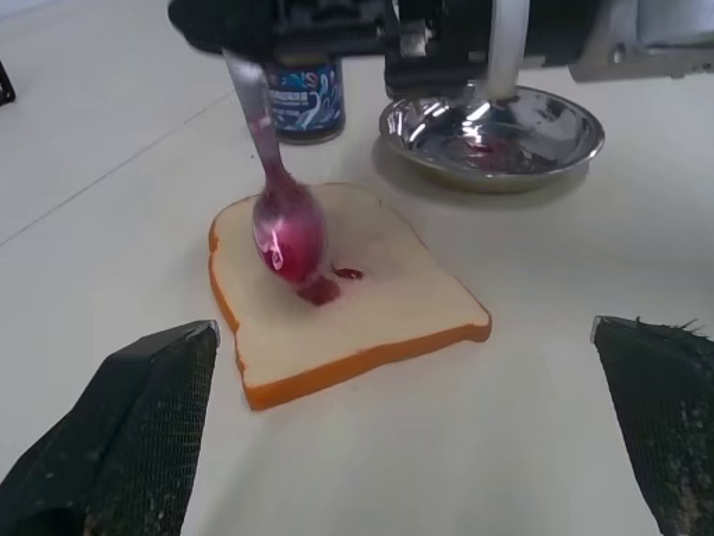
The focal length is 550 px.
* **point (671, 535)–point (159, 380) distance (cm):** 8
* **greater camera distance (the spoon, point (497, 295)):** point (497, 295)
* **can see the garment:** No
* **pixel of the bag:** No bag visible
